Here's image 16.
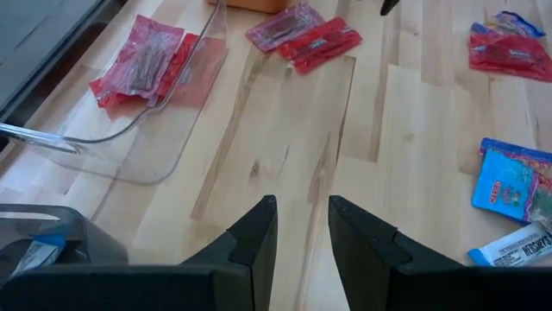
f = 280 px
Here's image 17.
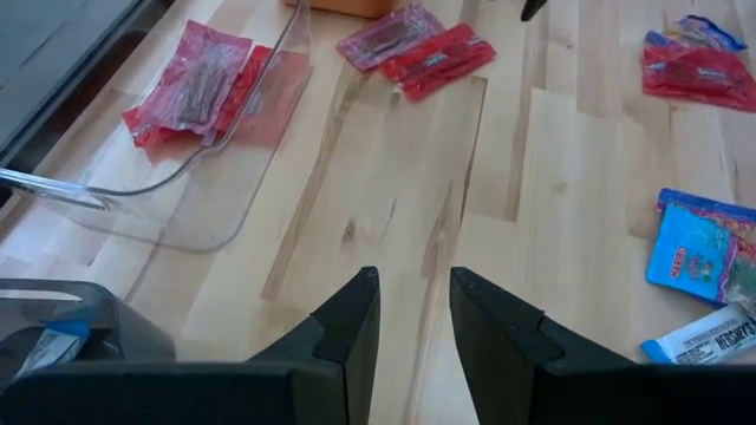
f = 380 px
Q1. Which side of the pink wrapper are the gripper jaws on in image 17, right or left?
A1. right

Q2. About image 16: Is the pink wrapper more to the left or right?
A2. left

